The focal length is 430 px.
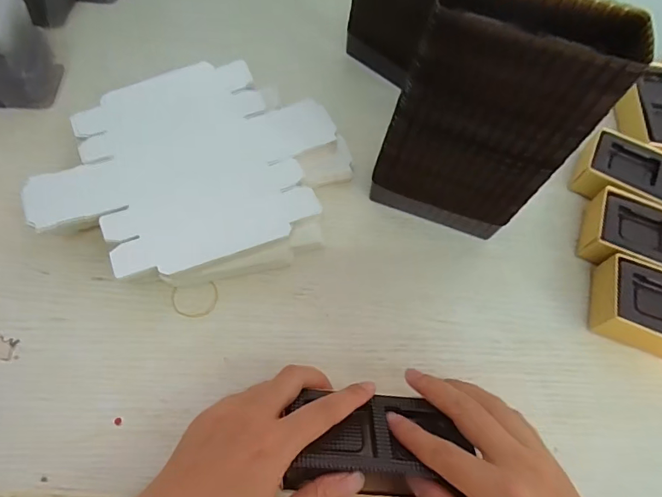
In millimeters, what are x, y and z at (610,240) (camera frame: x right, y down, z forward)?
(219, -7, 362)

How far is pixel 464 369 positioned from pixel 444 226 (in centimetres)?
12.2

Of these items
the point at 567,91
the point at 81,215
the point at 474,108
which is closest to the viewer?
the point at 567,91

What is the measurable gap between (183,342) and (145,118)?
19.8 centimetres

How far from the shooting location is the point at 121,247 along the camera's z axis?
0.970ft

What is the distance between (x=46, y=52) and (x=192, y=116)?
0.546 ft

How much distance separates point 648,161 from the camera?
1.332 feet

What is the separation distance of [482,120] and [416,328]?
0.508 ft

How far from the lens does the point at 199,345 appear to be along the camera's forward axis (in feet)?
1.013

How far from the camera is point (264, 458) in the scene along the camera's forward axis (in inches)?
8.84

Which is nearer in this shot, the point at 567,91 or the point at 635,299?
the point at 567,91

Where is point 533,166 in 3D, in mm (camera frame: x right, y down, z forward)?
(132, -54, 297)

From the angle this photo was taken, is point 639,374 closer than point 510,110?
No

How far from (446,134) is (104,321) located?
0.923 feet

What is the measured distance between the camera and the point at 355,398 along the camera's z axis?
0.856 feet

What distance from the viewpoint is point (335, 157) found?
0.388m

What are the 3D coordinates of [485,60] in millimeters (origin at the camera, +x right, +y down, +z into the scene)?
(86, -105, 250)

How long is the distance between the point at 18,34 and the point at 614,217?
0.533 meters

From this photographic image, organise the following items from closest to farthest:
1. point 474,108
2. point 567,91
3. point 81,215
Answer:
point 567,91
point 474,108
point 81,215

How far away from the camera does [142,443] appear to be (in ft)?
0.910

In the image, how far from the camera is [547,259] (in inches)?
14.88

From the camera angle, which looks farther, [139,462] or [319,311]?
[319,311]

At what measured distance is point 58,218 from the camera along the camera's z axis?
0.304 m
